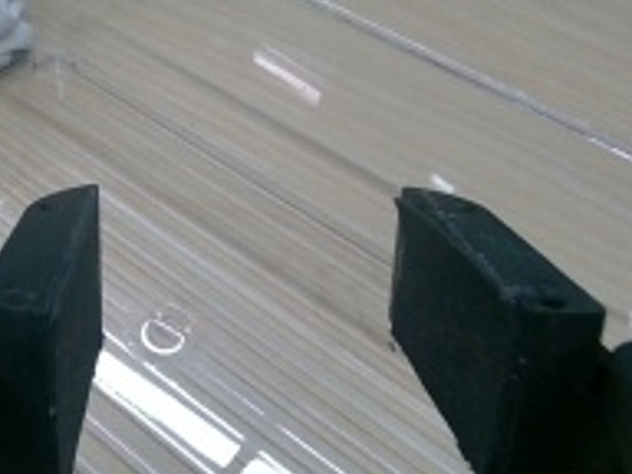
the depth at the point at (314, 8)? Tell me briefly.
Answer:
Depth: 35.8 centimetres.
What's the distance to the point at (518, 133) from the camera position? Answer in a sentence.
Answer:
That's 32.3 centimetres.
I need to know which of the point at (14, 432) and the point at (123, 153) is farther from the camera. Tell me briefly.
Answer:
Probably the point at (123, 153).
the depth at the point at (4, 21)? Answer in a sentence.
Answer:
It's roughly 26.6 centimetres from the lens.
